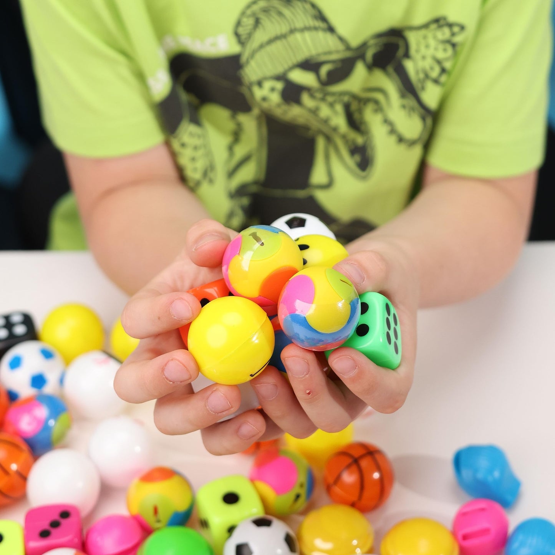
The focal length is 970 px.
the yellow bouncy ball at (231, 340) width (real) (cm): 3
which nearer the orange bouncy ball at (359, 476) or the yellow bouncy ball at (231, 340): yellow bouncy ball
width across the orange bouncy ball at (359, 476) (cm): 3
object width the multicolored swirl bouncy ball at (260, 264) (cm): 3
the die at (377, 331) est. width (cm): 3
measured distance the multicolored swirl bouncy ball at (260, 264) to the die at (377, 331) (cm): 5
